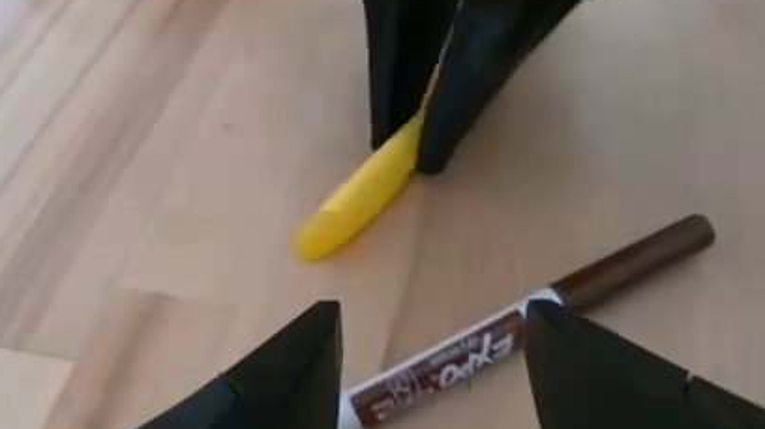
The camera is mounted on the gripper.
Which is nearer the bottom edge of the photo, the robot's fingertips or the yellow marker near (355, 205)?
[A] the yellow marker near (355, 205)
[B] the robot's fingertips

B

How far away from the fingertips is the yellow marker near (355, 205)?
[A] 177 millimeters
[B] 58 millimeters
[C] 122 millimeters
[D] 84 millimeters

D

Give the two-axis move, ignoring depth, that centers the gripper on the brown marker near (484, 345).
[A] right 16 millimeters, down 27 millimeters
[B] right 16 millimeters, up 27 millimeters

A

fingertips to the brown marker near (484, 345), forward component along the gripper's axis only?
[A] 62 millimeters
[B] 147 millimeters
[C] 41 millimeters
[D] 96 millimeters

C

